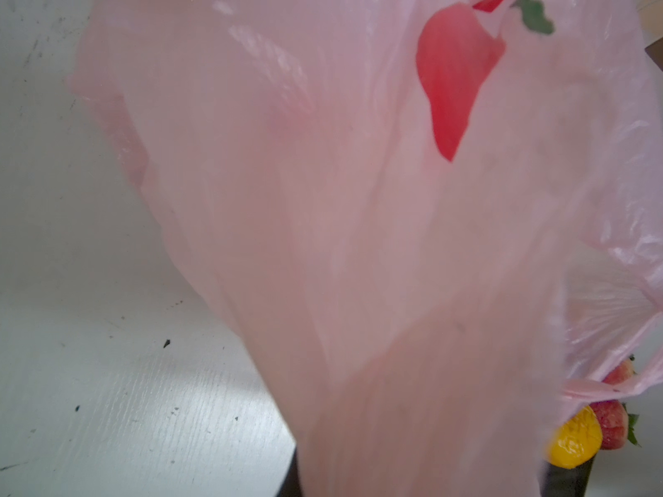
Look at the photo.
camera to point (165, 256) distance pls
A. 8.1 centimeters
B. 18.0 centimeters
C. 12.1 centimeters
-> B. 18.0 centimeters
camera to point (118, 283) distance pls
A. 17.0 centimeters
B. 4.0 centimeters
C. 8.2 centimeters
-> A. 17.0 centimeters
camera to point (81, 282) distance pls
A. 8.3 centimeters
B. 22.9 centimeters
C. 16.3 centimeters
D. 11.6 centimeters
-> C. 16.3 centimeters
